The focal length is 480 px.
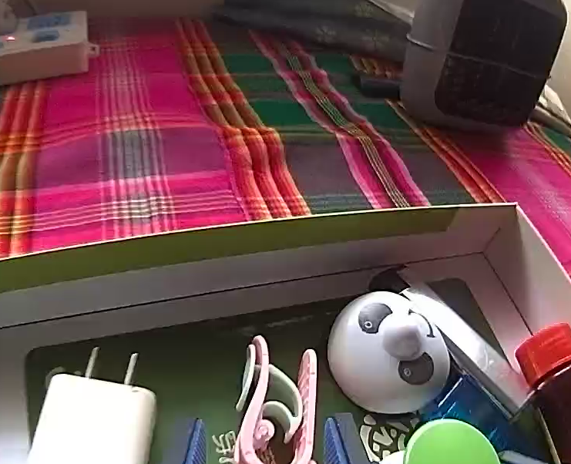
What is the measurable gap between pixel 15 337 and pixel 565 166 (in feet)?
1.340

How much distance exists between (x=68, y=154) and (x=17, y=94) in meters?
0.095

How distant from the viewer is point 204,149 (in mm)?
246

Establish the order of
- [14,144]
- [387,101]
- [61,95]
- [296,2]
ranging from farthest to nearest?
1. [296,2]
2. [387,101]
3. [61,95]
4. [14,144]

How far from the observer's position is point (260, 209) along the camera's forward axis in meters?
0.224

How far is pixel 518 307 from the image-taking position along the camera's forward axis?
0.668 ft

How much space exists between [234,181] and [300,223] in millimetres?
77

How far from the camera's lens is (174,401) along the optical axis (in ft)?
0.471

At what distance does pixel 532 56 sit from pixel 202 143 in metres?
0.238

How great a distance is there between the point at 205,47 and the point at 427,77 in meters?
0.172

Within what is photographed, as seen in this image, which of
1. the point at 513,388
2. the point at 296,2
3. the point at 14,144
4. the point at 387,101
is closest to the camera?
the point at 513,388

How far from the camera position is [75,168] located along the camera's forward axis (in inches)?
8.58

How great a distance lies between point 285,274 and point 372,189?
100 millimetres

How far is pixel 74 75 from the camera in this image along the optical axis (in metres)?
0.295

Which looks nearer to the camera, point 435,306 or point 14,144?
point 435,306

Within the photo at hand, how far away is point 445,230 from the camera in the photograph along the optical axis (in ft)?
0.650

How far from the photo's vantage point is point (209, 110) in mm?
284

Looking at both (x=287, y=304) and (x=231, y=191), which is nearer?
(x=287, y=304)

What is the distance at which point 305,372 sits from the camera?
0.476ft

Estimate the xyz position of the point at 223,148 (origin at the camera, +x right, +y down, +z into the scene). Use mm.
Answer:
(-33, -45, 250)

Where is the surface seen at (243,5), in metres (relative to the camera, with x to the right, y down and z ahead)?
(-0.036, -0.211, 0.404)

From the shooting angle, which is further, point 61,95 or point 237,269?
point 61,95

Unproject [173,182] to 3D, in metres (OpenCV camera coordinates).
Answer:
(-0.053, -0.025, 0.225)
